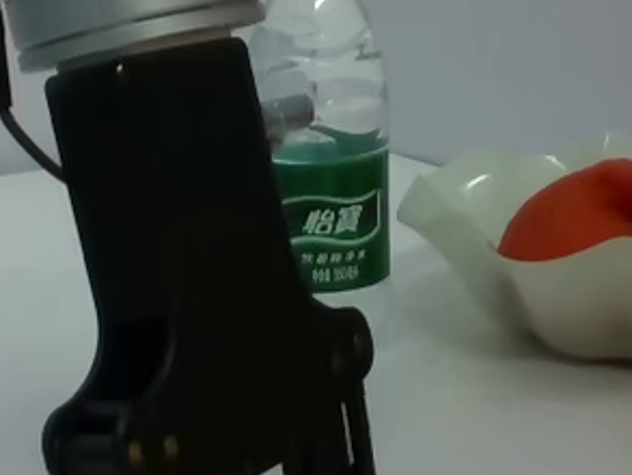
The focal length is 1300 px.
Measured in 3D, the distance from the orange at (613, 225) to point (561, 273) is 1.8 inches.
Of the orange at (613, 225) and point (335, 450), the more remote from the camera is the orange at (613, 225).
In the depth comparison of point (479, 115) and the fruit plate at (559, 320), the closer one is the fruit plate at (559, 320).
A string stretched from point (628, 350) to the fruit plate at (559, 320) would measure 1.2 inches.
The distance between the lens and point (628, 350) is 19.8 inches.
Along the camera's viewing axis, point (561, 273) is 18.5 inches out.
